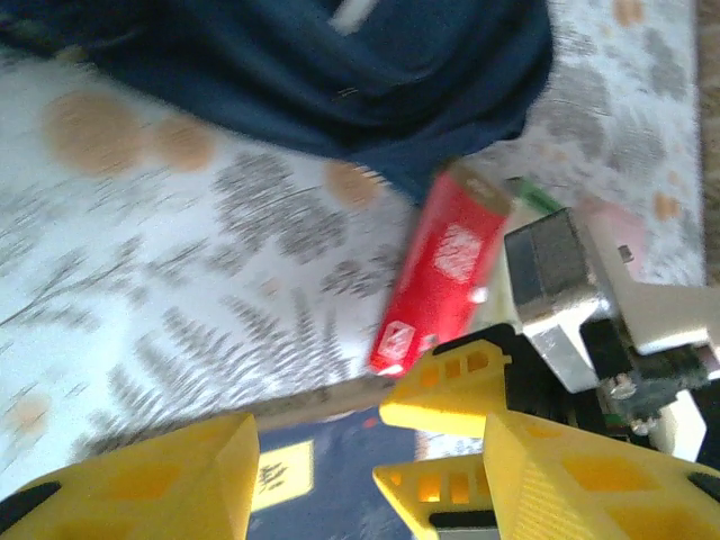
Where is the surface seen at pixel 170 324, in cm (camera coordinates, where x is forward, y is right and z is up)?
(22.6, -10.0, -2.8)

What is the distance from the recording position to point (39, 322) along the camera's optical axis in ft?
0.641

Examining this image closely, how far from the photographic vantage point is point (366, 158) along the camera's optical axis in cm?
25.0

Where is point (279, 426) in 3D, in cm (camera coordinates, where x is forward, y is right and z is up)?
(24.4, -4.7, -8.7)

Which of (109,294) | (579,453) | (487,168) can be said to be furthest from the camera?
(487,168)

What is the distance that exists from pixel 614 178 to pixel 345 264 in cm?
37.0

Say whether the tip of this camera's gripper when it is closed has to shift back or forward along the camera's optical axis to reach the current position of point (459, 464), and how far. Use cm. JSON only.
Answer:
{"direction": "forward", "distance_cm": 6.8}

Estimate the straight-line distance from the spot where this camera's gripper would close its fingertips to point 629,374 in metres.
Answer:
0.069

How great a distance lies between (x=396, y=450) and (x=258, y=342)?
120 mm

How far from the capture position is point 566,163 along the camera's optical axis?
435 millimetres

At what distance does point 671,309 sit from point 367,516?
237mm

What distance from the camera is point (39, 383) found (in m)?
0.195

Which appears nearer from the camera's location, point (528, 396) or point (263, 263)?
point (528, 396)

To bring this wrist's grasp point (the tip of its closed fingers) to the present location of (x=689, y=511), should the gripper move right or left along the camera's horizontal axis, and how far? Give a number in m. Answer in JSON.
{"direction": "right", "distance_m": 0.041}

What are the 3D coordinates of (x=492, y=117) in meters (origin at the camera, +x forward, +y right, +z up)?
(0.273, 0.080, 0.096)

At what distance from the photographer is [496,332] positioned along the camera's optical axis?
19.0 centimetres

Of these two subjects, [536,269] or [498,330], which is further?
[498,330]

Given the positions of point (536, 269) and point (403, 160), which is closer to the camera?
point (536, 269)

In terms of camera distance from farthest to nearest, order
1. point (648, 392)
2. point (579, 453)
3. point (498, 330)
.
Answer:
point (498, 330) → point (648, 392) → point (579, 453)

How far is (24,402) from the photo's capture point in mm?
192

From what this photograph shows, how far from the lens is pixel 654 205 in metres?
0.544

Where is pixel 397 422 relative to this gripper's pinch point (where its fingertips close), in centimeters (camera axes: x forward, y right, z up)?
(10.9, 1.4, -3.6)

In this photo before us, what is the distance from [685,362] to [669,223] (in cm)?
56.7

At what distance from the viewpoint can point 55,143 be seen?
0.656 feet

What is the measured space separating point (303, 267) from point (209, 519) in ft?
0.679

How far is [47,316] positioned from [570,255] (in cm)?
21.6

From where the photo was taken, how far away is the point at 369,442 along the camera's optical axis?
28.0 cm
